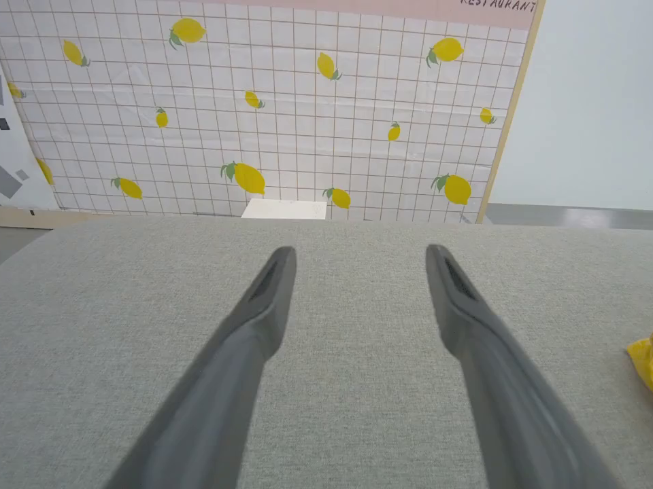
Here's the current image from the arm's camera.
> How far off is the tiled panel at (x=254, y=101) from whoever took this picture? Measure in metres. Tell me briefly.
The distance between the lens and the tiled panel at (x=254, y=101) is 0.812 metres.
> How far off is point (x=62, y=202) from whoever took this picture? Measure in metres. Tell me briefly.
The distance between the lens and point (x=62, y=202) is 0.992 metres.
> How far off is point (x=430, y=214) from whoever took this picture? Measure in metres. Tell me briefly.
The distance between the lens and point (x=430, y=214) is 0.963 metres.
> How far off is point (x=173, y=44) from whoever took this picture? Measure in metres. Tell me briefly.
The distance between the lens and point (x=173, y=44) is 0.746 metres.
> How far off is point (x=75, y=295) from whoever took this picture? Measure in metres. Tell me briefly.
The distance between the lens and point (x=75, y=295) is 0.315 metres.
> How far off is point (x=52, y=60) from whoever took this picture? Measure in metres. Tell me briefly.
The distance between the lens and point (x=52, y=60) is 0.770 metres.
